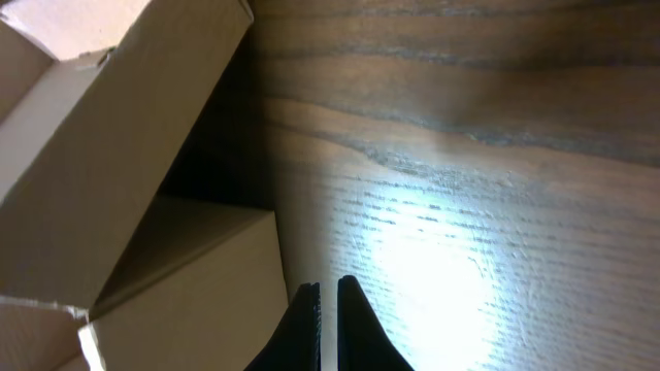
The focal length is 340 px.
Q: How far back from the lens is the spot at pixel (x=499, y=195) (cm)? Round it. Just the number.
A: 13
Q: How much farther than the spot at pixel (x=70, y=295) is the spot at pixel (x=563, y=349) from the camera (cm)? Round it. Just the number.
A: 4
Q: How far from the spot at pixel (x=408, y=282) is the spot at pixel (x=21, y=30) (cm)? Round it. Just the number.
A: 30
